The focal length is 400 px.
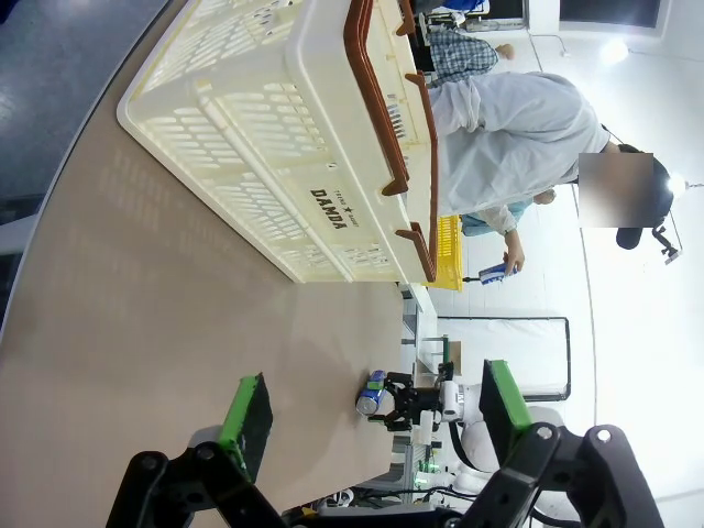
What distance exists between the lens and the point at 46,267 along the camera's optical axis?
0.218 metres

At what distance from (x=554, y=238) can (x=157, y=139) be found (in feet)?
16.331

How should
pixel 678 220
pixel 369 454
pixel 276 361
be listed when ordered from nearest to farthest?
pixel 276 361, pixel 369 454, pixel 678 220

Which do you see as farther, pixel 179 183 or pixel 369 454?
pixel 369 454

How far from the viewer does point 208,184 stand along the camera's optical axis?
13.91 inches

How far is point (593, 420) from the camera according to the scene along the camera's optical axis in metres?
3.580

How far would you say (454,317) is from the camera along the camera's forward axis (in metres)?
4.634

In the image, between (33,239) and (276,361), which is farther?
(276,361)

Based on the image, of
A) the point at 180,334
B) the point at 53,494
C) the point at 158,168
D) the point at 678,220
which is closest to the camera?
the point at 53,494

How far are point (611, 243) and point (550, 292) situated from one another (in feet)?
3.367

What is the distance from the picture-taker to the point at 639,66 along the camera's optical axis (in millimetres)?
3957

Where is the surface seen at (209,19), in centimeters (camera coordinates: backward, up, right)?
(-29.4, 22.7, -13.0)

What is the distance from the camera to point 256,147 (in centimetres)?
30.1

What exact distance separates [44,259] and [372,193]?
26.8cm

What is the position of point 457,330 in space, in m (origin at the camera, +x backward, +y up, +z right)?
(-4.564, -0.708, 1.224)

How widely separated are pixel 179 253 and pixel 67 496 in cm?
24.2

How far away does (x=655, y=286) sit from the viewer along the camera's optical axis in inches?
149.24

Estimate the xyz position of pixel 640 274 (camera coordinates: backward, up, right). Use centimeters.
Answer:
(-391.3, -4.7, 344.4)

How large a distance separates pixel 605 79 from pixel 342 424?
552.4cm

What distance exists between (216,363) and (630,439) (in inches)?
182.80

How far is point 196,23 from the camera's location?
30.0 cm

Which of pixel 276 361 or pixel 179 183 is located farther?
pixel 276 361

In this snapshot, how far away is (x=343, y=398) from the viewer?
785 millimetres
